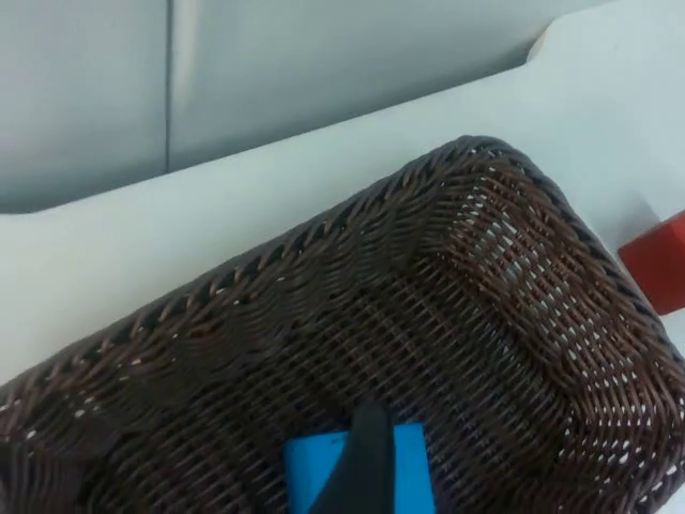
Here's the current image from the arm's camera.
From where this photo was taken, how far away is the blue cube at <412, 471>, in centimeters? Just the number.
26.6
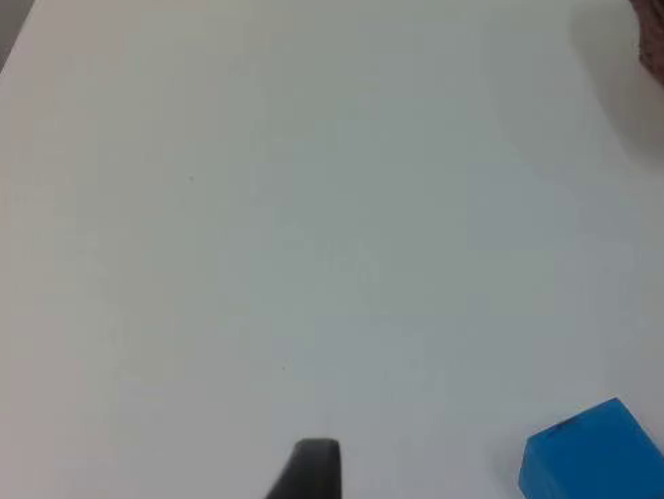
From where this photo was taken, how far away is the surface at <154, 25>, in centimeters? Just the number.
71.0
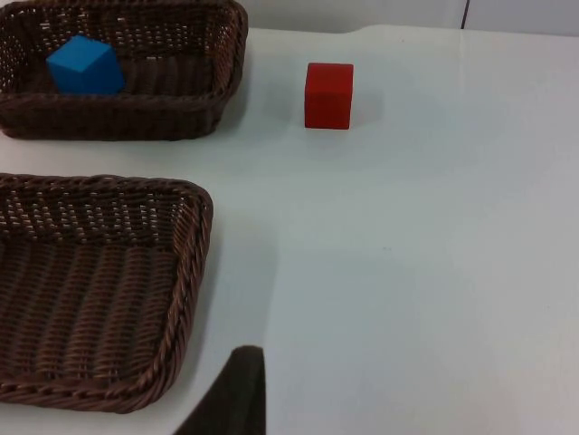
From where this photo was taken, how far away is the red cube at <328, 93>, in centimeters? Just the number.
56.2
